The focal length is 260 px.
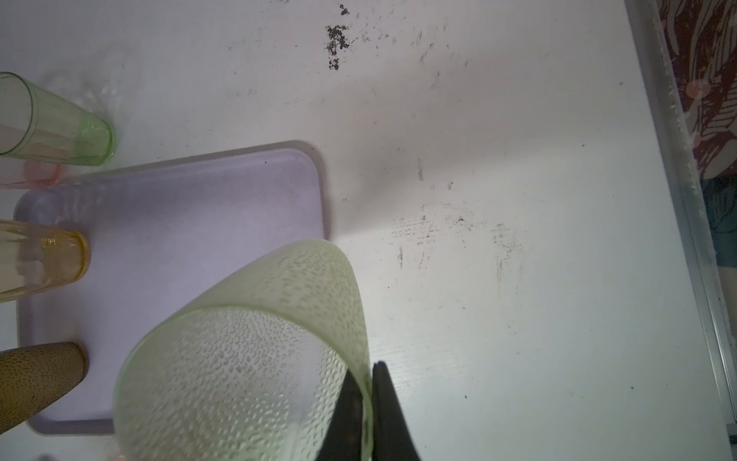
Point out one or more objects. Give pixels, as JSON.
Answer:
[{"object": "frosted glass", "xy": [239, 359]}]

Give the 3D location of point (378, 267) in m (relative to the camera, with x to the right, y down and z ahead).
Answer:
(0.012, 0.040, 0.268)

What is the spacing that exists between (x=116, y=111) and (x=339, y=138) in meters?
0.280

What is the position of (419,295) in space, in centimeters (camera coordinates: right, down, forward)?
(5.3, 6.6, 26.3)

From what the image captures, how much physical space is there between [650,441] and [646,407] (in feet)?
0.093

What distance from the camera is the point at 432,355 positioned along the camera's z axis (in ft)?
0.851

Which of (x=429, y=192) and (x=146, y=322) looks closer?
(x=429, y=192)

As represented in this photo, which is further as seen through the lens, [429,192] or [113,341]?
[113,341]

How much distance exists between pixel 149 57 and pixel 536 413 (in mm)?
556

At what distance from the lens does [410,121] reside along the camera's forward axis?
26.9 cm

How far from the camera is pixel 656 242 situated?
238mm

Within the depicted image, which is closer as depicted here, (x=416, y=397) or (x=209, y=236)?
(x=416, y=397)

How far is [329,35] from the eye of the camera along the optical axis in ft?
0.929

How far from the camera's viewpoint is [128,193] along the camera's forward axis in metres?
0.304

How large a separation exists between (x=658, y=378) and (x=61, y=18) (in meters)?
0.759

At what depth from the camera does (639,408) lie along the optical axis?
0.236 m

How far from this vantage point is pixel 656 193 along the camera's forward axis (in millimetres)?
239

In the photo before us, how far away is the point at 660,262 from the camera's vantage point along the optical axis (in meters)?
0.237
